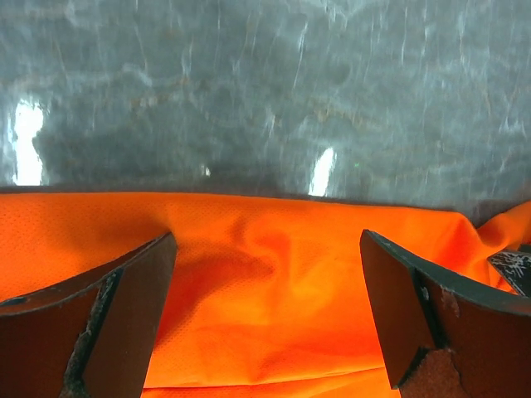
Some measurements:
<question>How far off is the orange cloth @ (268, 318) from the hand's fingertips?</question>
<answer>About 5.4 cm.</answer>
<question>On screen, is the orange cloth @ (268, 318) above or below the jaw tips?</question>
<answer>Below.</answer>
